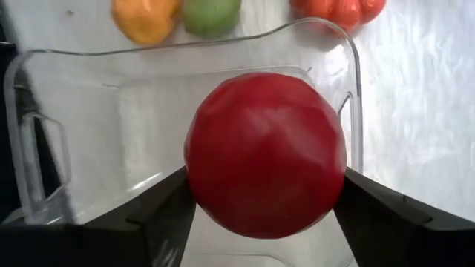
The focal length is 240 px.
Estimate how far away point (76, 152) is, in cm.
30.2
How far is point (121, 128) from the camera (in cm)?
28.7
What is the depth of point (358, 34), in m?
0.23
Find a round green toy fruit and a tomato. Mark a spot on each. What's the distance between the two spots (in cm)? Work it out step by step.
Round green toy fruit: at (210, 15), depth ≈ 21.6 cm
Tomato: at (266, 152), depth ≈ 7.8 cm
Difference across the image ≈ 11.9 cm
Depth difference = 21.6 − 7.8 = 13.8 cm
Straight-line distance = √(difference across the image² + depth difference²) = √(11.9² + 13.8²) = 18.2 cm
